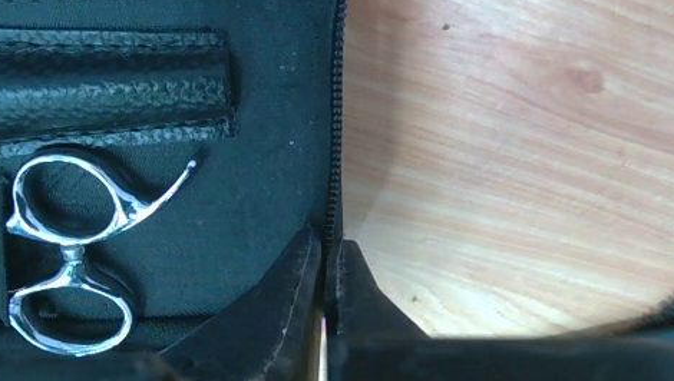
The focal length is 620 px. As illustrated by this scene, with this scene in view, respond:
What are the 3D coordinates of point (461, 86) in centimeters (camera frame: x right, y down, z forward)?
(2.8, -2.3, 13.7)

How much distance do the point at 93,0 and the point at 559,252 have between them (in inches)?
4.93

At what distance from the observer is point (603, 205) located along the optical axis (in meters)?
0.15

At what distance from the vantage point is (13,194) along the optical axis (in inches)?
5.70

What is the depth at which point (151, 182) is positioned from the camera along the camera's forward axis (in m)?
0.14

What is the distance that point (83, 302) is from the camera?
0.528 ft

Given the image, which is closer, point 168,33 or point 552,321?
point 168,33

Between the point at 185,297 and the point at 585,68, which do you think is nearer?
the point at 585,68

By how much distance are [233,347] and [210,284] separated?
0.262 feet

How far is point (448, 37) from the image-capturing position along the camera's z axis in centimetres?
13.1

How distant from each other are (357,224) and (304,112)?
0.03 meters

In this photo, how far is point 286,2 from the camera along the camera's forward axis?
0.13 m

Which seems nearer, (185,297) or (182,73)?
(182,73)

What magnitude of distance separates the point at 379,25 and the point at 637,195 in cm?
7.7

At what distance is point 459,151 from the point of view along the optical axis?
0.474 ft

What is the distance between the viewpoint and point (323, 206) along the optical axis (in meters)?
0.15

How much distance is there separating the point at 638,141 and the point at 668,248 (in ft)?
0.11

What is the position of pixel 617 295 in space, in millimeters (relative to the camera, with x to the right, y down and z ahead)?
(76, 29, 165)

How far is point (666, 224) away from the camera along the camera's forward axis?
0.503ft

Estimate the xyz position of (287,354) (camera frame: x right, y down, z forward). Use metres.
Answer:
(-0.006, 0.021, 0.080)
